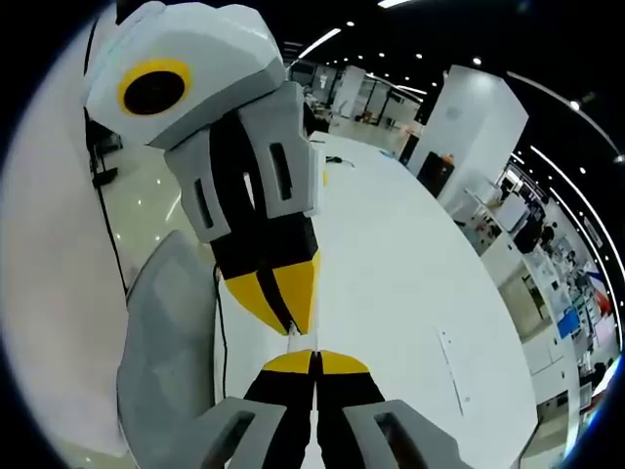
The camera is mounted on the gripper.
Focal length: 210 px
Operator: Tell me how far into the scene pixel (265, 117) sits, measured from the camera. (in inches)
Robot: 3.0 in
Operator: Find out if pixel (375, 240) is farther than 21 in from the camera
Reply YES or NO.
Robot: YES
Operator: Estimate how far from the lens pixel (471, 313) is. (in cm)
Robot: 56.6 cm
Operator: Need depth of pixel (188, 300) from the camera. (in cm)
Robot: 34.1 cm
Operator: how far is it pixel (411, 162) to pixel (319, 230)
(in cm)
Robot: 299.0 cm
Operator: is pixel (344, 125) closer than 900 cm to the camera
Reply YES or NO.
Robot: YES
